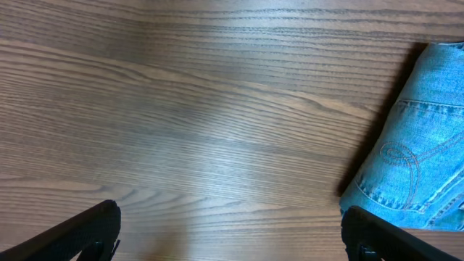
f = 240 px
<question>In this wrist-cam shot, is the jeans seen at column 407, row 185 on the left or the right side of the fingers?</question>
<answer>right</answer>
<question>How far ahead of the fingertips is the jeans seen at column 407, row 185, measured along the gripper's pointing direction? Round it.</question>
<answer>about 15 centimeters</answer>
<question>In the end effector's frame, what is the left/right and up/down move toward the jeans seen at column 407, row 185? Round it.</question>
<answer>21 centimeters to the right, 11 centimeters down</answer>
